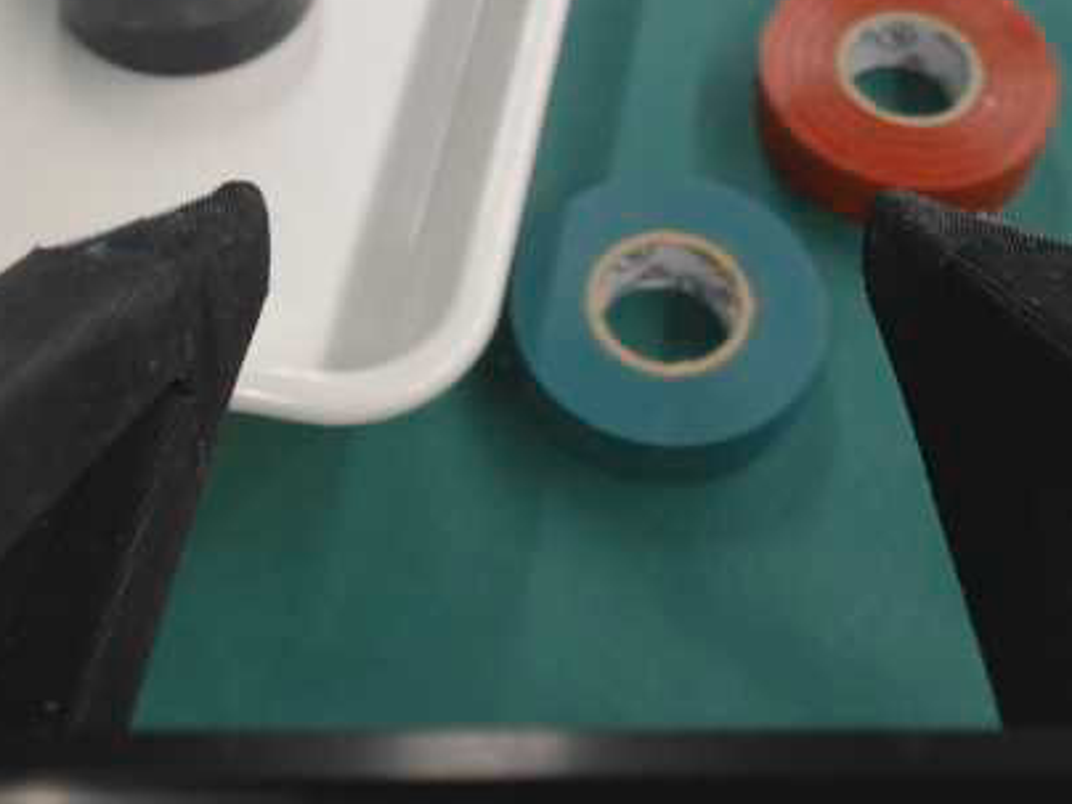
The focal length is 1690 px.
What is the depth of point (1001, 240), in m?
0.143
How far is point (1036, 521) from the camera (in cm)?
13.3
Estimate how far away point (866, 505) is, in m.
0.364
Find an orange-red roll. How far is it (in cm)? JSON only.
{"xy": [882, 11], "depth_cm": 42.4}
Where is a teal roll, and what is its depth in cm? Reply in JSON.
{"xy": [693, 237], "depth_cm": 37.9}
